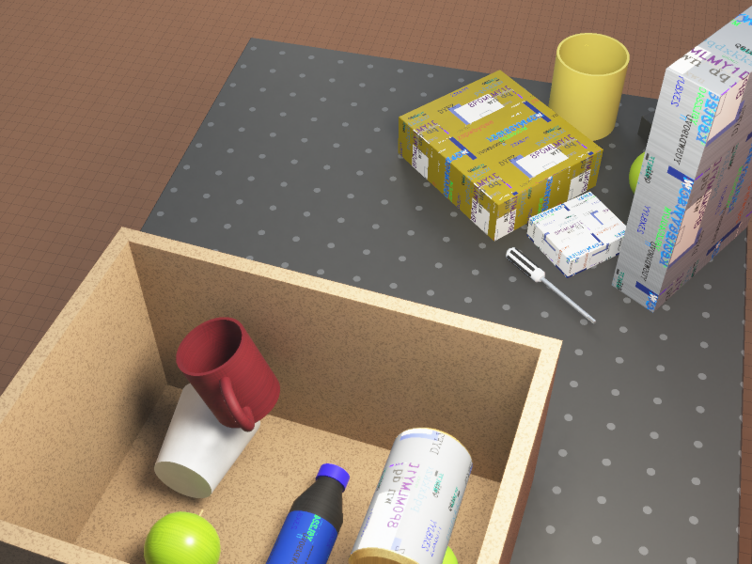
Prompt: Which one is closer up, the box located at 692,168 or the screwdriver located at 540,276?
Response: box

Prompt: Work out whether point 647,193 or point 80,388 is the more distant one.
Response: point 647,193

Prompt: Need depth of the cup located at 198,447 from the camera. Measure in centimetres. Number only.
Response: 93.0

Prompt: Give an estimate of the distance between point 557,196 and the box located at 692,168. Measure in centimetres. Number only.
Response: 26.6

